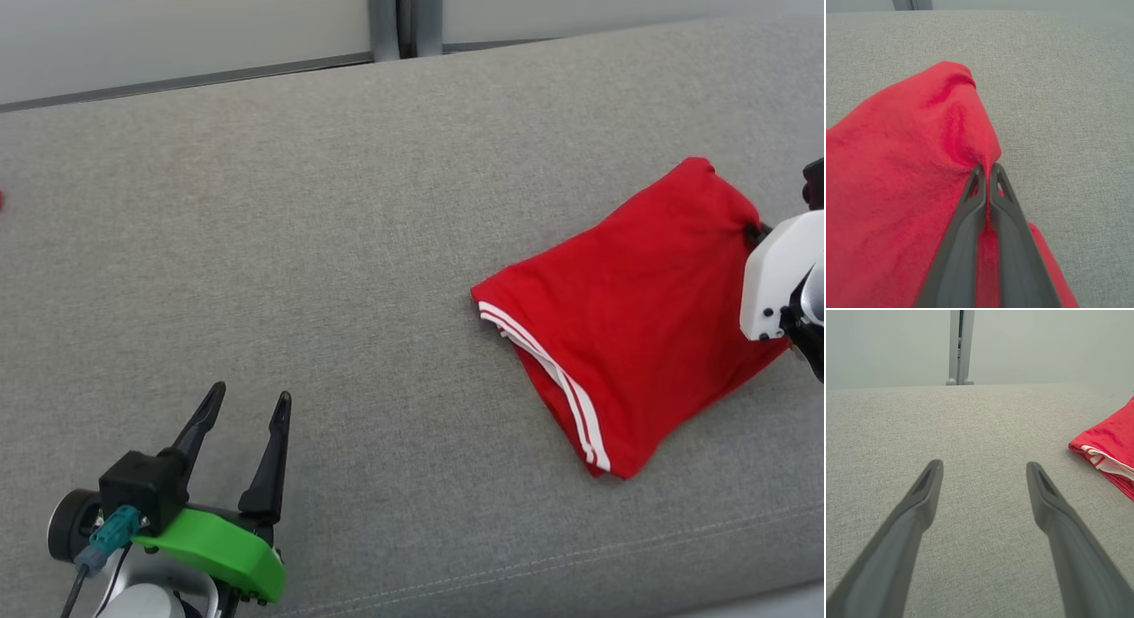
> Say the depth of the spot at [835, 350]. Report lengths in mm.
It's roughly 594 mm from the lens.
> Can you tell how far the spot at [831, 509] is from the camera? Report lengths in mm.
The depth is 180 mm.
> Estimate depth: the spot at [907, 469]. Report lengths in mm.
Approximately 225 mm.
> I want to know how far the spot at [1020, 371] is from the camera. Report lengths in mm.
Maybe 865 mm.
